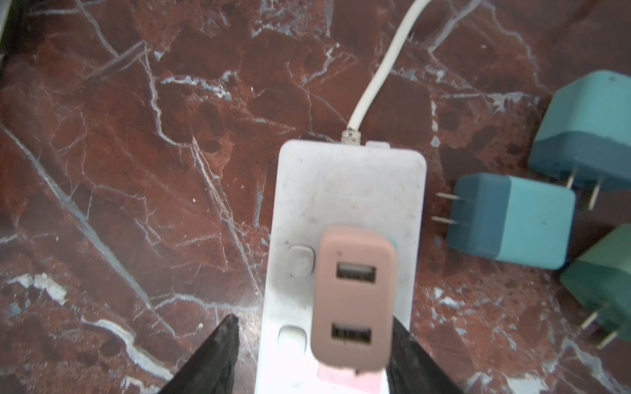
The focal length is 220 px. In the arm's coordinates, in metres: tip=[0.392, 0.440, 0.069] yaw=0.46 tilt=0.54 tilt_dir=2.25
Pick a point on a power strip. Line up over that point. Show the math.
Power strip: at (340, 184)
Where the gripper would land: (315, 302)
Gap right in the image ≈ 0.013 m
Gap up in the image ≈ 0.060 m
Image right, in the arm's axes = (cos(yaw), sin(yaw)) = (cos(0.46), sin(0.46)) = (0.896, 0.444)
Image up, in the arm's axes = (-sin(yaw), cos(yaw)) = (-0.444, 0.896)
Move = gap right * image right + gap up * image up = 0.013 * (0.896, 0.444) + 0.060 * (-0.444, 0.896) = (-0.015, 0.060) m
Goal = tip + move = (0.392, 0.440) + (-0.015, 0.060) = (0.377, 0.500) m
Length of the move = sqrt((-0.015)^2 + 0.060^2) = 0.062 m
Lined up to begin with (within 0.02 m)? 0.062 >= 0.02, so no
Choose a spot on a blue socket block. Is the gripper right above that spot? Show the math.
Blue socket block: at (513, 214)
Where the gripper would land: (315, 302)
Gap right in the image ≈ 0.100 m
Gap up in the image ≈ 0.046 m
Image right, in the arm's axes = (cos(yaw), sin(yaw)) = (cos(0.46), sin(0.46)) = (0.896, 0.444)
Image up, in the arm's axes = (-sin(yaw), cos(yaw)) = (-0.444, 0.896)
Move = gap right * image right + gap up * image up = 0.100 * (0.896, 0.444) + 0.046 * (-0.444, 0.896) = (0.069, 0.086) m
Goal = tip + move = (0.392, 0.440) + (0.069, 0.086) = (0.461, 0.526) m
Length of the move = sqrt(0.069^2 + 0.086^2) = 0.110 m
Lined up (within 0.02 m)? 0.110 >= 0.02, so no
